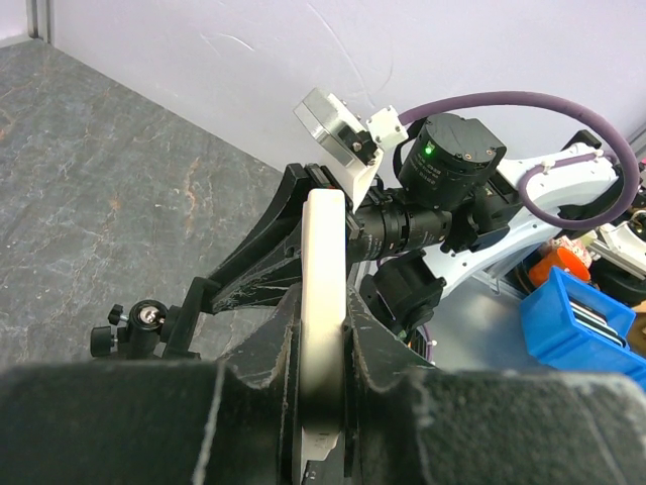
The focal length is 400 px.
[request] Which is the more faraway one, the phone seen at [325, 243] or the surface at [279, 223]?
A: the phone seen at [325, 243]
B: the surface at [279, 223]
[reply] B
[request] Work out how far the surface at [499, 326] is from the camera's viewpoint.
A: 29.2 cm
B: 46.7 cm
C: 74.8 cm
D: 18.2 cm
[reply] C
[request] Which has the larger depth value, the surface at [260, 227] or the surface at [388, 347]?
A: the surface at [388, 347]
B: the surface at [260, 227]
[reply] B
[request] What distance is there between the phone seen at [325, 243] and the surface at [499, 326]?
A: 38.3 cm
B: 73.0 cm
[reply] B
